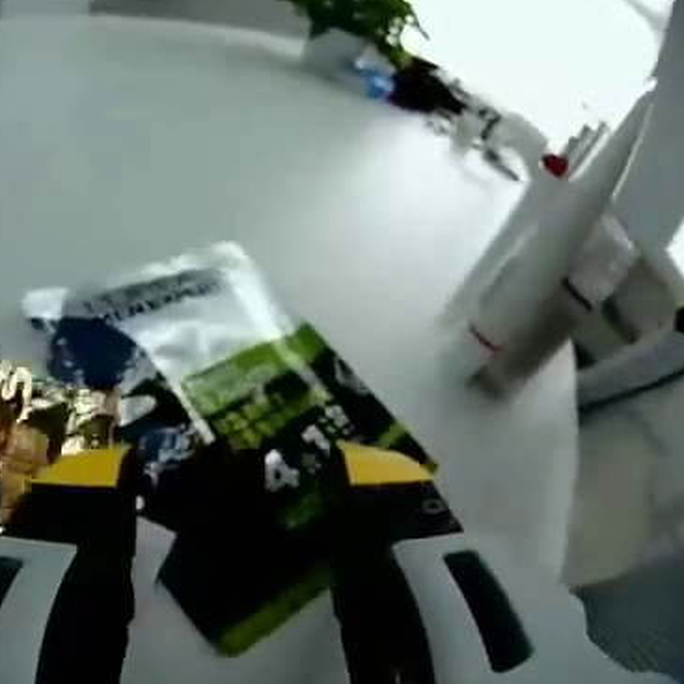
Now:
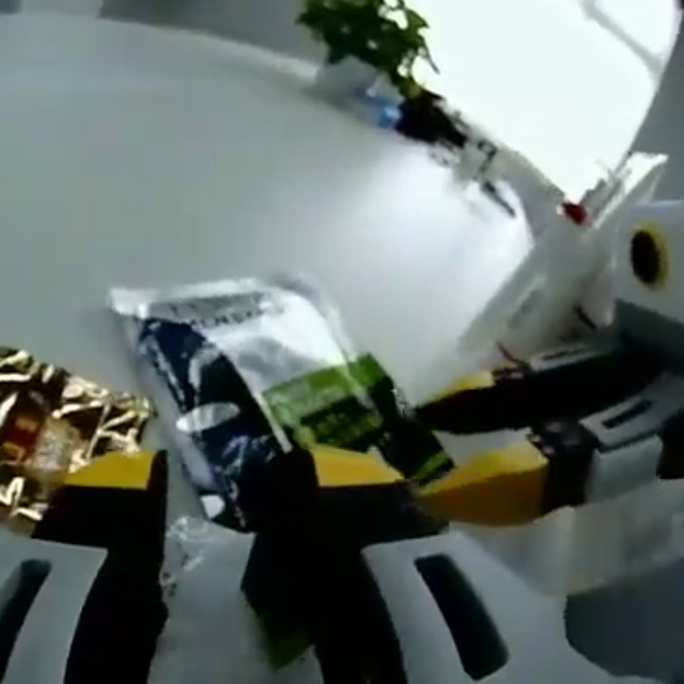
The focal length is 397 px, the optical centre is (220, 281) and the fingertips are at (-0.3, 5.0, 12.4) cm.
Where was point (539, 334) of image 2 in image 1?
[517, 313]
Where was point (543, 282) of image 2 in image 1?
[522, 249]
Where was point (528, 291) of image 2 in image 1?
[505, 261]
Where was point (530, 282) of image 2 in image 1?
[508, 250]
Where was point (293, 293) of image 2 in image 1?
[222, 269]
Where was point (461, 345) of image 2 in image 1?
[437, 325]
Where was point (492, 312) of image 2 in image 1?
[470, 286]
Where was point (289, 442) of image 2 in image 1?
[211, 432]
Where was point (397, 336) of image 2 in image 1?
[354, 311]
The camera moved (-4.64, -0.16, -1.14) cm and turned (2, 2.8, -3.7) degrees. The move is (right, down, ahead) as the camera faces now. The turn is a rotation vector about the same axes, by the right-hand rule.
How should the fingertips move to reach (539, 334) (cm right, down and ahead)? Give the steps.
Same point in image 1: (517, 313)
Lens distortion: too large to triangulate
Estimated depth ≈ 17.5 cm
Right of the camera ≈ 18.7 cm
Down from the camera ≈ 3.1 cm
From the fingertips = (right, down, depth) − fingertips = (18.7, 3.1, 17.5) − (-0.3, 5.0, 12.4) = (19.0, -1.9, 5.1) cm
Between the fingers? no
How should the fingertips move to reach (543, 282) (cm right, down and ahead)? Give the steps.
Same point in image 1: (522, 249)
Lens distortion: too large to triangulate
Estimated depth ≈ 17.4 cm
Right of the camera ≈ 18.8 cm
Down from the camera ≈ 0.1 cm
From the fingertips = (right, down, depth) − fingertips = (18.8, 0.1, 17.4) − (-0.3, 5.0, 12.4) = (19.1, -4.9, 5.0) cm
Between the fingers? no
